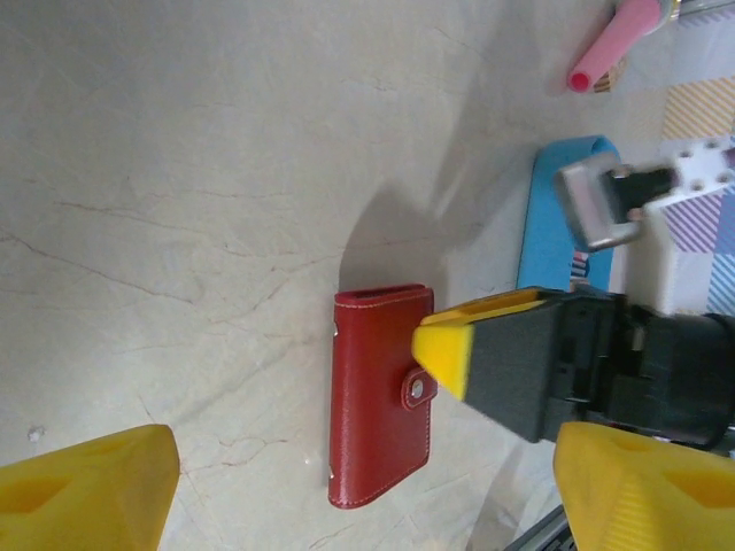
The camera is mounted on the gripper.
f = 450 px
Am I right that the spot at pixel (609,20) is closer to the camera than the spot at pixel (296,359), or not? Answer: No.
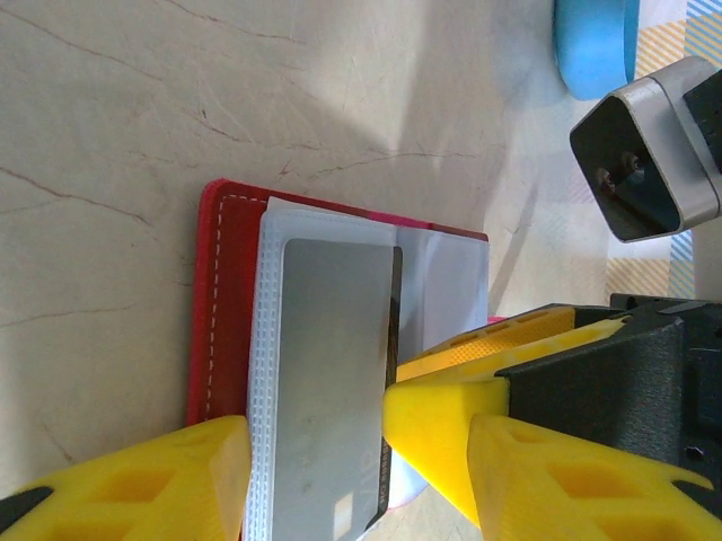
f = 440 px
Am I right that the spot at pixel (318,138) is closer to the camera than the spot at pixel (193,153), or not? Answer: No.
